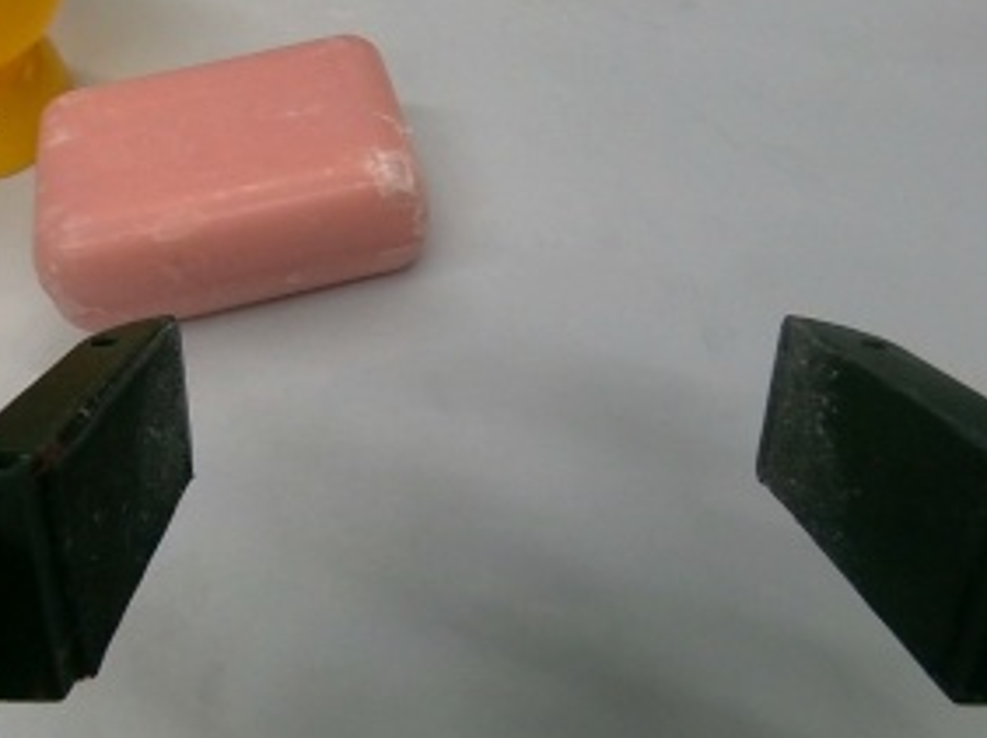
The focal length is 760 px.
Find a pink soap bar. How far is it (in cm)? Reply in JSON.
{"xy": [229, 187], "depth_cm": 14.4}
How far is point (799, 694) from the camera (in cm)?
11.8
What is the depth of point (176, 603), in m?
0.131
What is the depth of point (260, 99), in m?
0.157
